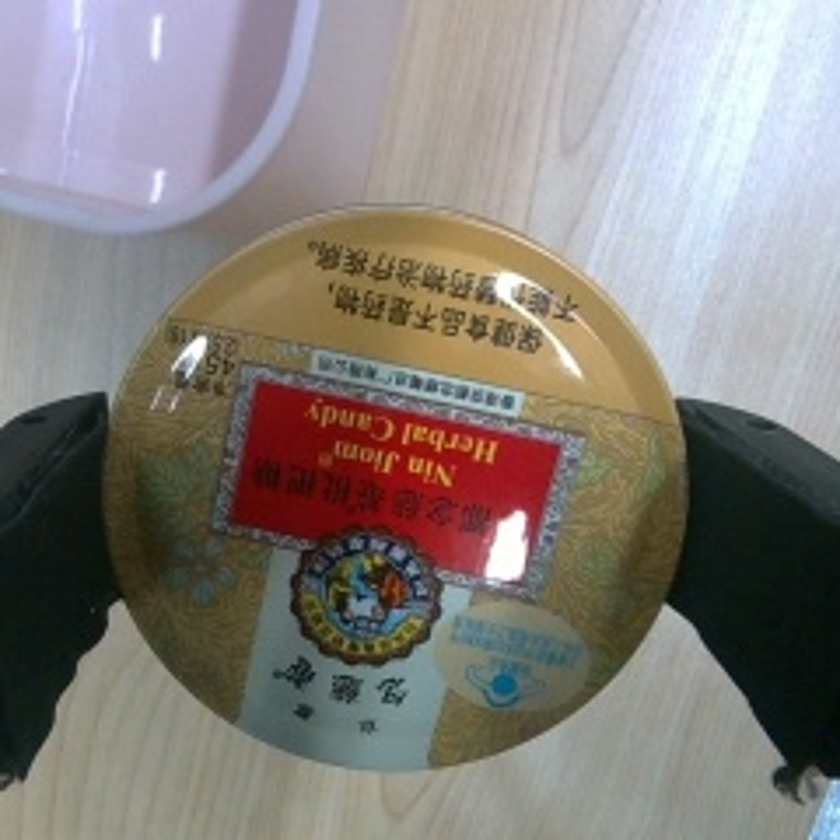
To grasp the round tin, the gripper must open about 6.7 centimeters.
